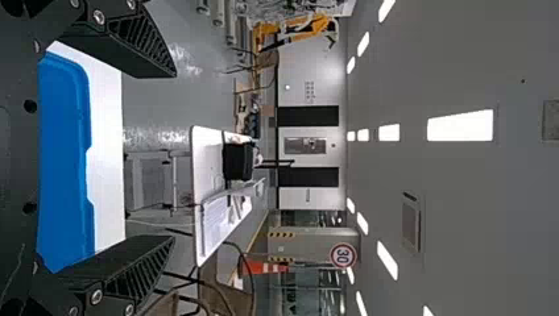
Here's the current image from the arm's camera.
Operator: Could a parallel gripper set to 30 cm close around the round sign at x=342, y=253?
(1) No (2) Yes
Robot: 1
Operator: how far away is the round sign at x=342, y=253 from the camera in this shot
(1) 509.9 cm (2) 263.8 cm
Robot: 1
